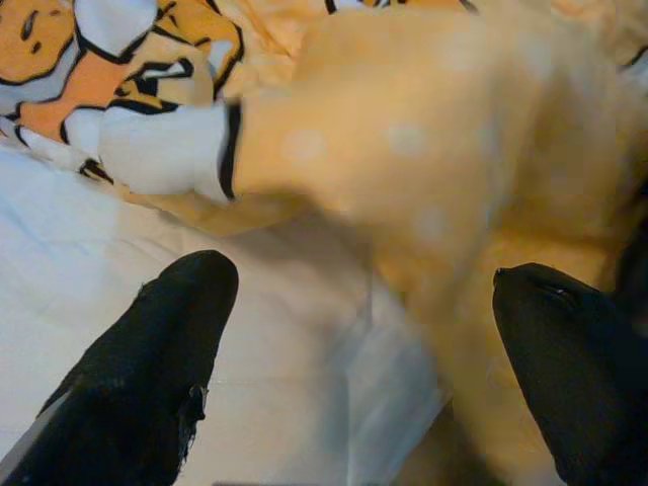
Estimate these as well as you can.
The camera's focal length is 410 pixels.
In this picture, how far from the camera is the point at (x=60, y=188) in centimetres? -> approximately 28.9 cm
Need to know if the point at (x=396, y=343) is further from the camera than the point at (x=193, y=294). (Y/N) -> Y
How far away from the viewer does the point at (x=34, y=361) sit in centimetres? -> approximately 24.3 cm
